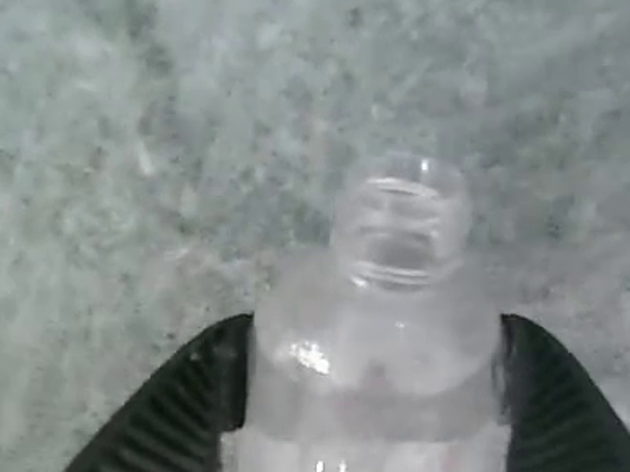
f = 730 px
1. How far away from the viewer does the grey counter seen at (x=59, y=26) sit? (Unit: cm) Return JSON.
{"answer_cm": 13}
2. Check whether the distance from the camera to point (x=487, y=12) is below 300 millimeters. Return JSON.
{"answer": true}
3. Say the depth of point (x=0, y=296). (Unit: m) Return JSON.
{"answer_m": 0.16}
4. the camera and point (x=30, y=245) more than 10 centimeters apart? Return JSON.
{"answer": true}
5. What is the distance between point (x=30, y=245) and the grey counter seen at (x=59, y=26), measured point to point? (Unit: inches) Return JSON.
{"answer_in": 2}
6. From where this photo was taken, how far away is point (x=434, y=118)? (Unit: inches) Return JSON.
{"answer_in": 5}
